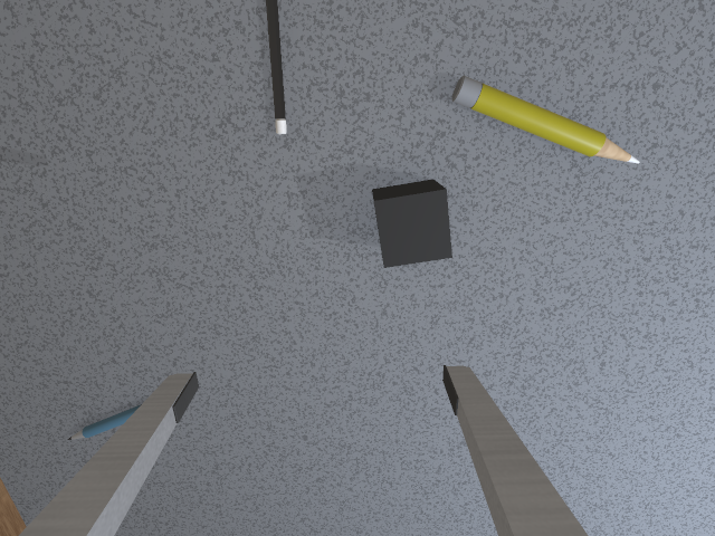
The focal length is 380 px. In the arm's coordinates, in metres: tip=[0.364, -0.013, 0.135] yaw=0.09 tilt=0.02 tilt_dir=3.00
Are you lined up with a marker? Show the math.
Marker: pixel (536, 120)
Where the gripper would land: (344, 224)
Offset right in the image ≈ 0.125 m
Offset up in the image ≈ 0.070 m
Image right, in the arm's axes = (cos(yaw), sin(yaw)) = (cos(0.09), sin(0.09)) = (0.996, 0.090)
Image up, in the arm's axes = (-sin(yaw), cos(yaw)) = (-0.090, 0.996)
Move = offset right × image right + offset up × image up = 0.125 × (0.996, 0.090) + 0.070 × (-0.090, 0.996) = (0.118, 0.081) m
Target = tip + move = (0.364, -0.013) + (0.118, 0.081) = (0.482, 0.068) m
Distance to move = √(0.118² + 0.081²) = 0.143 m
Lined up (within 0.02 m)? 0.143 ≥ 0.02, so no
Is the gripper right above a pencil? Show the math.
Pencil: pixel (276, 65)
Where the gripper would land: (344, 224)
Offset right in the image ≈ -0.040 m
Offset up in the image ≈ 0.106 m
Image right, in the arm's axes = (cos(yaw), sin(yaw)) = (cos(0.09), sin(0.09)) = (0.996, 0.090)
Image up, in the arm's axes = (-sin(yaw), cos(yaw)) = (-0.090, 0.996)
Move = offset right × image right + offset up × image up = -0.040 × (0.996, 0.090) + 0.106 × (-0.090, 0.996) = (-0.049, 0.102) m
Target = tip + move = (0.364, -0.013) + (-0.049, 0.102) = (0.315, 0.089) m
Distance to move = √((-0.049)² + 0.102²) = 0.113 m
Lined up (within 0.02 m)? 0.113 ≥ 0.02, so no
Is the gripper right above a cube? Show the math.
Cube: pixel (412, 222)
Where the gripper would land: (344, 224)
Offset right in the image ≈ 0.044 m
Offset up in the image ≈ 0.012 m
Image right, in the arm's axes = (cos(yaw), sin(yaw)) = (cos(0.09), sin(0.09)) = (0.996, 0.090)
Image up, in the arm's axes = (-sin(yaw), cos(yaw)) = (-0.090, 0.996)
Move = offset right × image right + offset up × image up = 0.044 × (0.996, 0.090) + 0.012 × (-0.090, 0.996) = (0.043, 0.016) m
Target = tip + move = (0.364, -0.013) + (0.043, 0.016) = (0.407, 0.003) m
Distance to move = √(0.043² + 0.016²) = 0.046 m
Lined up (within 0.02 m)? 0.046 ≥ 0.02, so no
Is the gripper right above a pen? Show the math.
Pen: pixel (105, 424)
Where the gripper would land: (344, 224)
Offset right in the image ≈ -0.218 m
Offset up in the image ≈ -0.175 m
Image right, in the arm's axes = (cos(yaw), sin(yaw)) = (cos(0.09), sin(0.09)) = (0.996, 0.090)
Image up, in the arm's axes = (-sin(yaw), cos(yaw)) = (-0.090, 0.996)
Move = offset right × image right + offset up × image up = -0.218 × (0.996, 0.090) + (-0.175) × (-0.090, 0.996) = (-0.201, -0.194) m
Target = tip + move = (0.364, -0.013) + (-0.201, -0.194) = (0.163, -0.207) m
Distance to move = √((-0.201)² + (-0.194)²) = 0.279 m
Lined up (within 0.02 m)? 0.279 ≥ 0.02, so no
